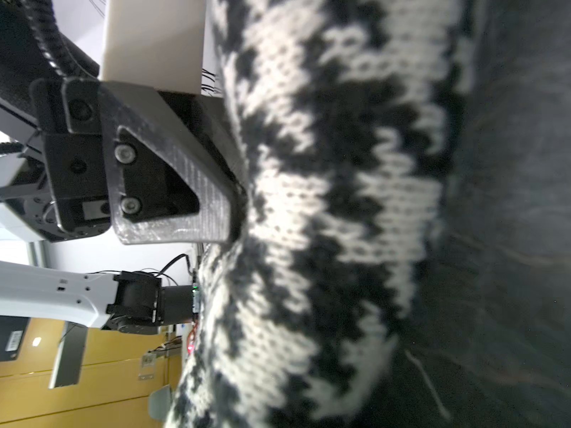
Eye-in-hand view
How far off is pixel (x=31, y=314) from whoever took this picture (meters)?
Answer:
~0.308 meters
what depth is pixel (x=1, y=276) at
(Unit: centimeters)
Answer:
~27.8 centimeters
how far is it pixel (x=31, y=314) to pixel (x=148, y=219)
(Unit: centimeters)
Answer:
~38.5 centimeters
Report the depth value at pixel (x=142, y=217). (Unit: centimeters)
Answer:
~9.5 centimeters
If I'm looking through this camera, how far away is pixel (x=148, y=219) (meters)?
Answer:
~0.093 meters
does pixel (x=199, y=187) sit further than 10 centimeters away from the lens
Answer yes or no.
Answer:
No
